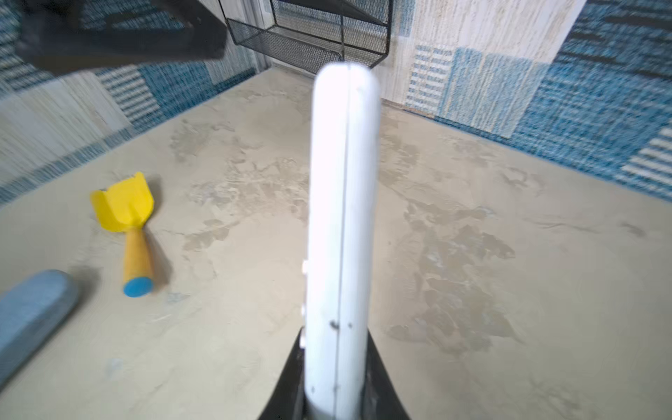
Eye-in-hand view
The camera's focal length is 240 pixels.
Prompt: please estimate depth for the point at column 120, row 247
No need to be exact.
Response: The point at column 120, row 247 is at a depth of 0.31 meters.

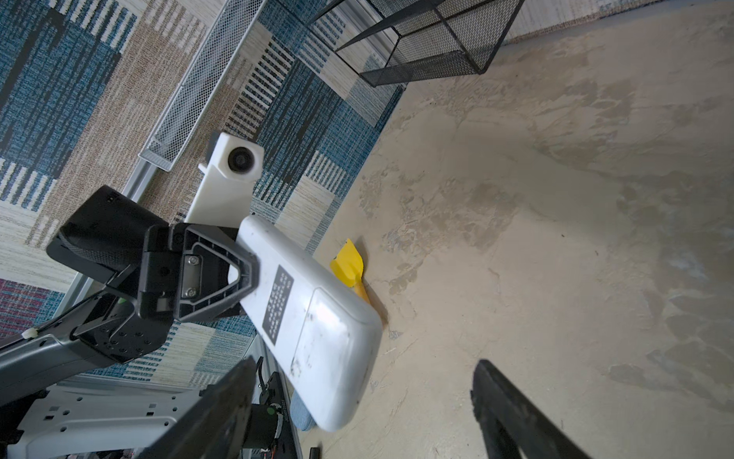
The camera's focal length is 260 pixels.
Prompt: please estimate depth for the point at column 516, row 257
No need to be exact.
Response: The point at column 516, row 257 is at a depth of 0.30 meters.

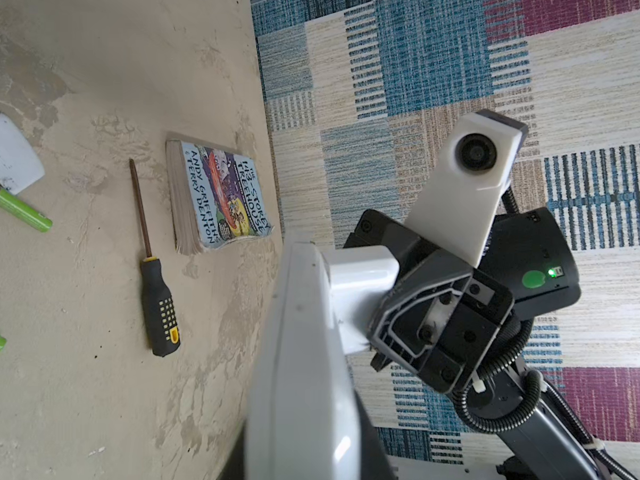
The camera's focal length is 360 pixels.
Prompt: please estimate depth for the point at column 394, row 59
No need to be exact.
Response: The point at column 394, row 59 is at a depth of 0.68 meters.

